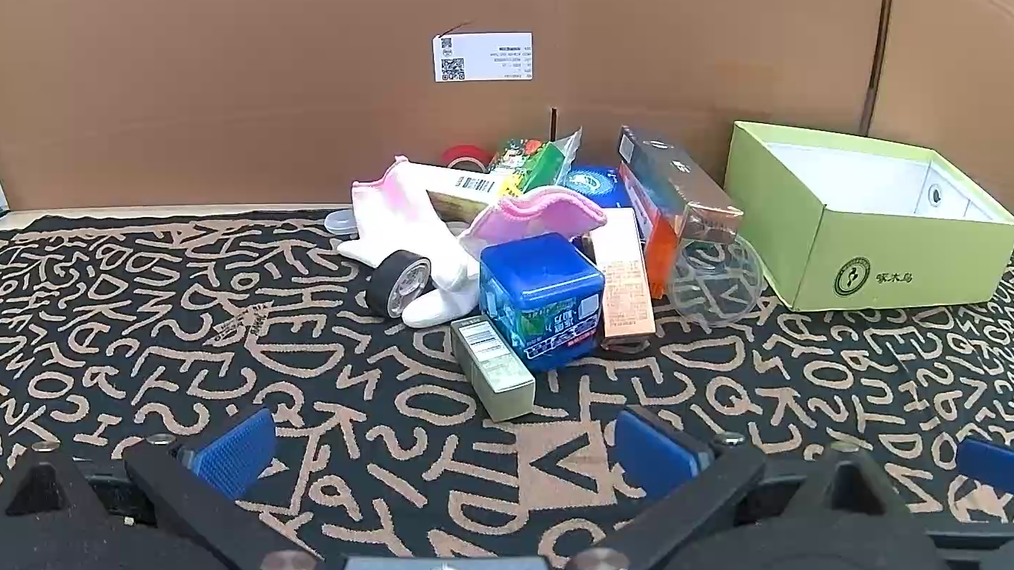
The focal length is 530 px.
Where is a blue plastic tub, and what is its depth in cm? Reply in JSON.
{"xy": [541, 291], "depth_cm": 26.9}
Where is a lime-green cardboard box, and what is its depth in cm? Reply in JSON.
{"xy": [851, 223], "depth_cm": 27.1}
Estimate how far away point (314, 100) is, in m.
0.434
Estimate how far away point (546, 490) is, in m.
0.226
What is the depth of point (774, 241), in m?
0.344
